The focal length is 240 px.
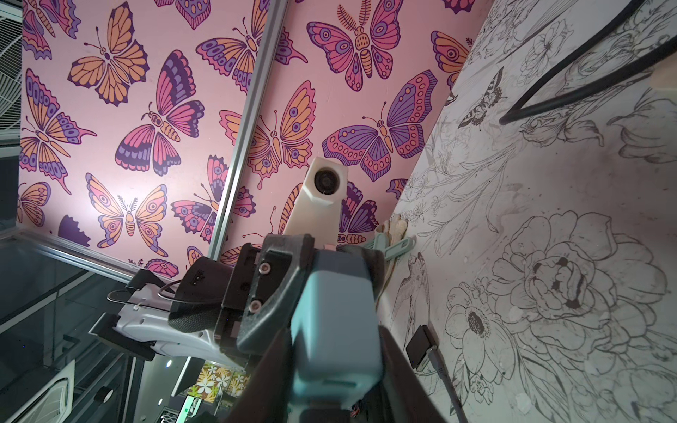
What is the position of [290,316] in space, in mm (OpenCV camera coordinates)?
(-19, 47, 109)

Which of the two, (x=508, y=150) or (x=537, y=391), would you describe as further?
(x=508, y=150)

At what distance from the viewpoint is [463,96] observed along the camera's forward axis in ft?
1.353

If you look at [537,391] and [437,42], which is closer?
[537,391]

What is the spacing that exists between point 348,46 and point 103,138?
64.0 centimetres

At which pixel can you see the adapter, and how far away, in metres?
(337, 322), 0.087 metres

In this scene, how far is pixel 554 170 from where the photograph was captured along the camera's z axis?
0.209 metres

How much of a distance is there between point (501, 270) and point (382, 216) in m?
0.419

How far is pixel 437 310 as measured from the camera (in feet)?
0.949

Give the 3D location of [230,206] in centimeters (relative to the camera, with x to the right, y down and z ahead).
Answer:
(-26.2, -0.2, 61.1)

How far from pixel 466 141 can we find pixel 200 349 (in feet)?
1.478

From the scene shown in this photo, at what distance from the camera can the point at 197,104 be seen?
1.869ft

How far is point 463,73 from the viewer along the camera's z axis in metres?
0.442

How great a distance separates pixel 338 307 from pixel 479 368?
0.665ft

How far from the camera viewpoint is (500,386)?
0.621 ft

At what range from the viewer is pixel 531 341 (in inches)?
7.05

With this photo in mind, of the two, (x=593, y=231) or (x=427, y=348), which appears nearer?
(x=593, y=231)

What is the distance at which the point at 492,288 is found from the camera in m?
0.228
